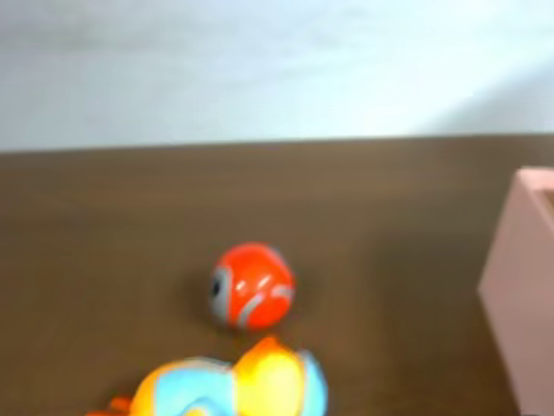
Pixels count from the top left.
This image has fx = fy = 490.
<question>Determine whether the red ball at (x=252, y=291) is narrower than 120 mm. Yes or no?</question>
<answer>Yes</answer>
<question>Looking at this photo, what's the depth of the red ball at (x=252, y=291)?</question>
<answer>It's about 0.312 m away.</answer>
